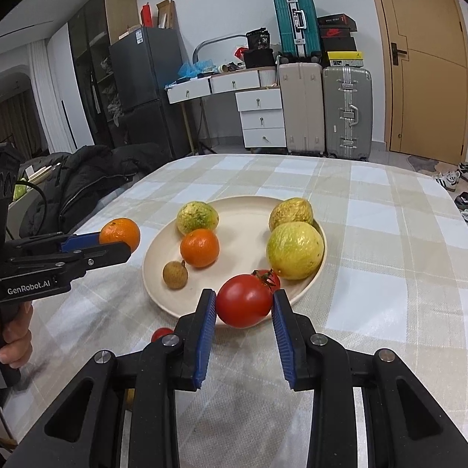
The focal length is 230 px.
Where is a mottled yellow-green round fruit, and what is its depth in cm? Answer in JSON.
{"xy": [295, 245], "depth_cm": 18.7}
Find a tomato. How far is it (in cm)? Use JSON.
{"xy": [243, 300], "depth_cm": 11.0}
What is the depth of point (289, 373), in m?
0.070
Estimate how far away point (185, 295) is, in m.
0.221
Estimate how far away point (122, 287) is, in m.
0.244
